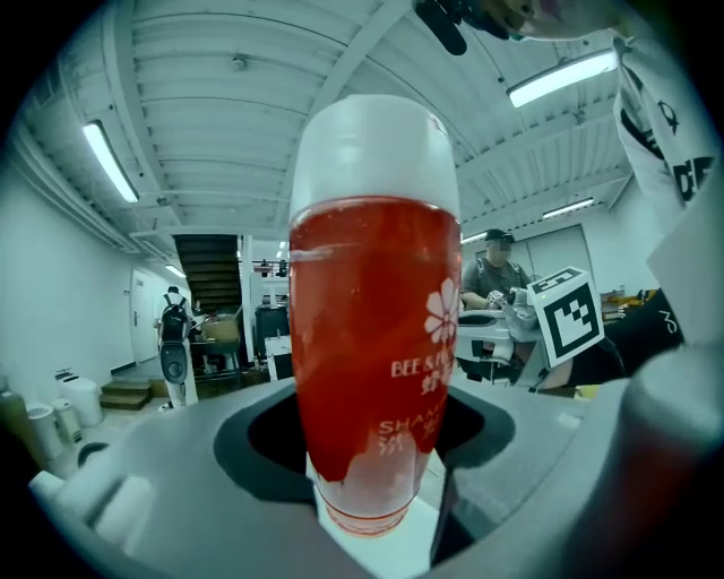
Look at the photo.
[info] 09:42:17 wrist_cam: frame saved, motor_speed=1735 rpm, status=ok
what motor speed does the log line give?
1735 rpm
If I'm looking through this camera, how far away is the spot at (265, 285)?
7.24 meters
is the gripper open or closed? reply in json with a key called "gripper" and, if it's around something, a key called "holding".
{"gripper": "open around an object", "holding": "something with a white top and a red body"}
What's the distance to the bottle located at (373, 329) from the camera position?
0.06 meters
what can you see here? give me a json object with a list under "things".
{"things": ["red bottle with a white cap", "gripper jaws", "white cube with a black marker", "people", "backpack", "staircase", "ceiling lights", "door"]}
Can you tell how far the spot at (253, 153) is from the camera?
1.34 meters
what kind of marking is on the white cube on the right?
it has a black and white square marker pattern, like a fiducial tag.
